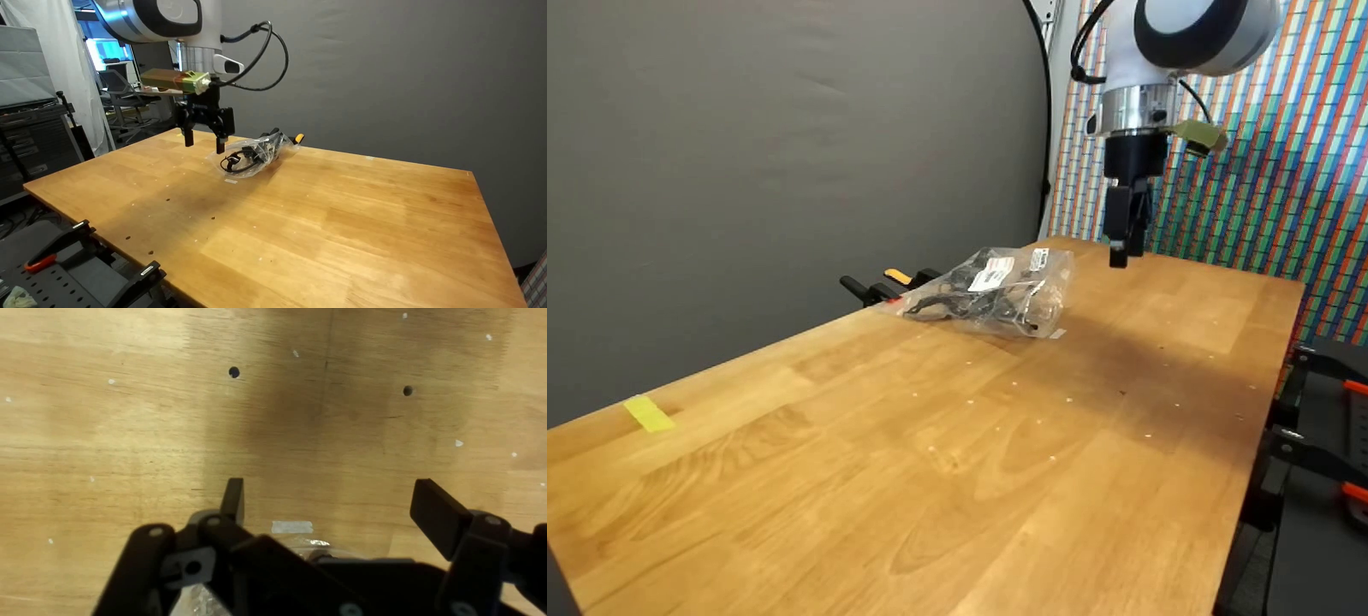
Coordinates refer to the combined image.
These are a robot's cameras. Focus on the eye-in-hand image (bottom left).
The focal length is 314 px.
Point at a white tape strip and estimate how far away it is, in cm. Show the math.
Location: (292, 527)
Edges: (271, 527), (312, 527)
Size in the image = 312 - 271 = 41 px
Physical size ≈ 4.1 cm
Distance from the camera = focal length · physical size / size in the image = 314 · 4.1 / 41 = 31.4 cm
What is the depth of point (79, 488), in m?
0.281
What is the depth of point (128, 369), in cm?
26.2
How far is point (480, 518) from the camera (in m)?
0.119
